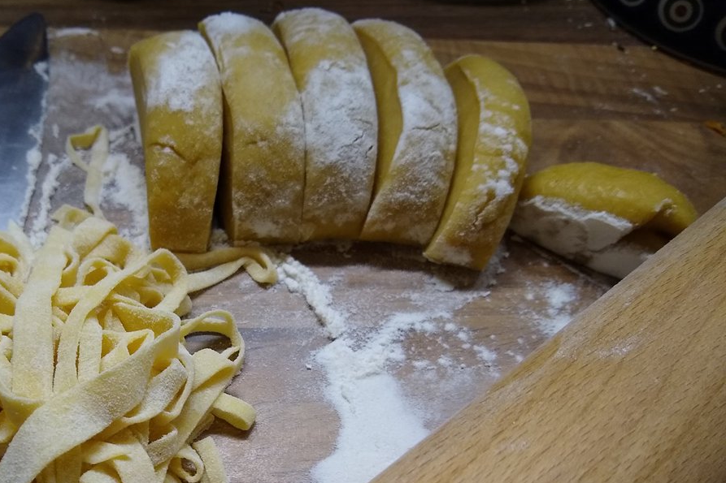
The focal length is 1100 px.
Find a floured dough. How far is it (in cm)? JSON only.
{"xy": [332, 119], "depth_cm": 33.5}
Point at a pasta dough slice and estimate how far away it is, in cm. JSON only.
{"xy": [258, 131], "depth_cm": 33.1}
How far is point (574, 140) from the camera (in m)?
0.386
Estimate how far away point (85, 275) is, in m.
0.324
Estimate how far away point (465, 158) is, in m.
0.343
